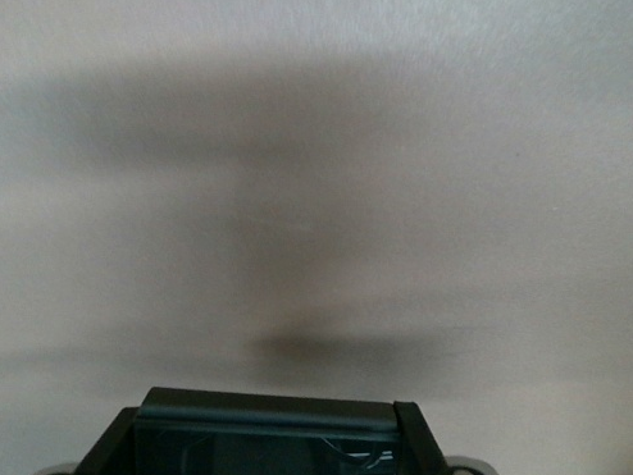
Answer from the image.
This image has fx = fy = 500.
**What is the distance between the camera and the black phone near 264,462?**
13.9cm

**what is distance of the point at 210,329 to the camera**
17.9cm

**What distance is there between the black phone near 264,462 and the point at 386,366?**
6.1cm

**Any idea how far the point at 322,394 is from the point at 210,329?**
4.9cm

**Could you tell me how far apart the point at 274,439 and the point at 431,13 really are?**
13.0cm

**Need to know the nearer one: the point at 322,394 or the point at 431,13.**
the point at 431,13

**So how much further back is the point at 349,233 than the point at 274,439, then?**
2.7cm

